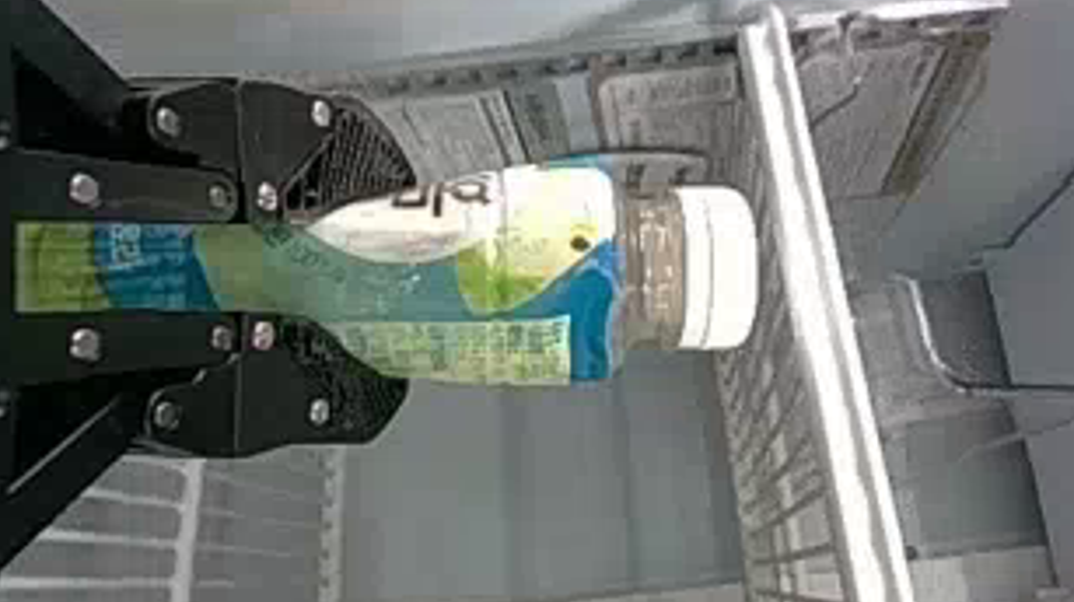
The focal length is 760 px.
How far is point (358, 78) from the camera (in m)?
0.288
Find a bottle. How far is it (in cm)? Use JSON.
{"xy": [495, 274], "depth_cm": 13.7}
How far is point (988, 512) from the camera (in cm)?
50.3
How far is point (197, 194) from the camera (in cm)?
12.1
